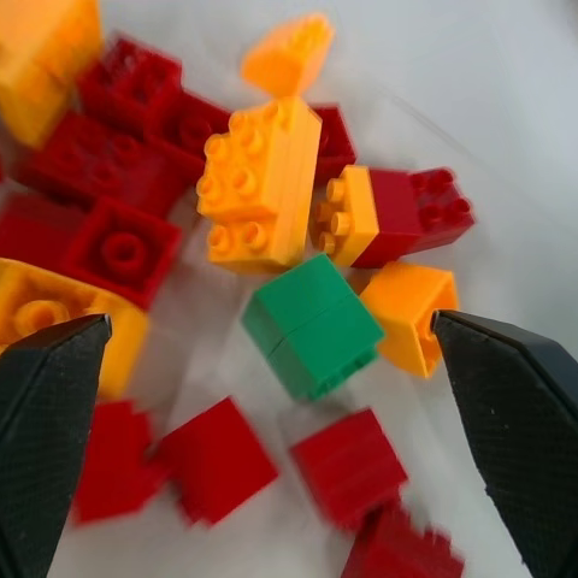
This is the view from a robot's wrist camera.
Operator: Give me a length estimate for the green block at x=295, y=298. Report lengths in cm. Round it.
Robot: 4
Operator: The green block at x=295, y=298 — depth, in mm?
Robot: 143
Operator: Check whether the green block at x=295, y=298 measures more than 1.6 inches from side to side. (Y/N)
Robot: N
